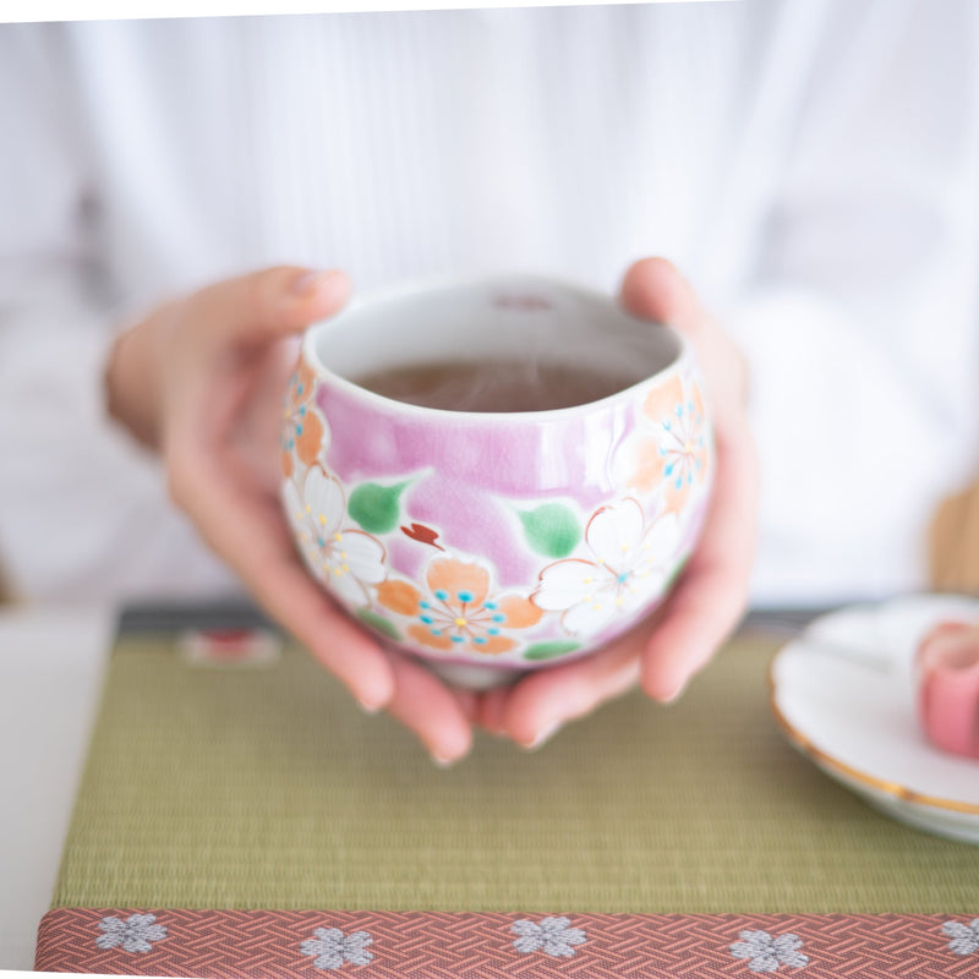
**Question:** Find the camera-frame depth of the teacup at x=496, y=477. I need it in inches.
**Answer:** around 13.3 in

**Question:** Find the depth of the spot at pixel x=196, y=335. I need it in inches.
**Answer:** around 17.2 in

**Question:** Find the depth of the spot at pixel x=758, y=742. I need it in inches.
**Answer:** around 16.2 in

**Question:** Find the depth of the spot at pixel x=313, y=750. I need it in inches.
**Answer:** around 16.1 in

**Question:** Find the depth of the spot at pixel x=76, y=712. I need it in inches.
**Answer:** around 16.9 in

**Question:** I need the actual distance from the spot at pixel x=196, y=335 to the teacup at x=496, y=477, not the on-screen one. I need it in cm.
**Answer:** around 13.4 cm

